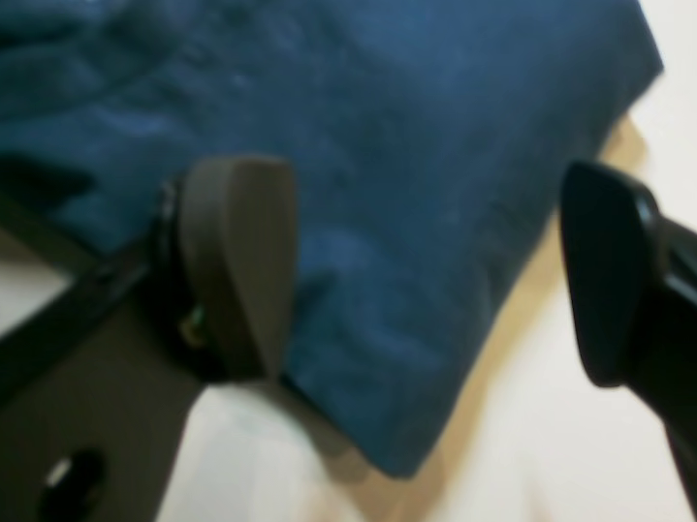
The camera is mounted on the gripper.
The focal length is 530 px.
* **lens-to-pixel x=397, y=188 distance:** 15.9 cm.
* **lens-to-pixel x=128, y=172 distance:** 17.7 cm.
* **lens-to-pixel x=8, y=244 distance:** 20.3 cm.
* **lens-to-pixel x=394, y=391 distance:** 15.0 cm.
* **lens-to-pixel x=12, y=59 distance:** 17.4 cm.
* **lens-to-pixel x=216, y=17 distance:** 18.0 cm.
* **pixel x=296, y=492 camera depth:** 18.4 cm.
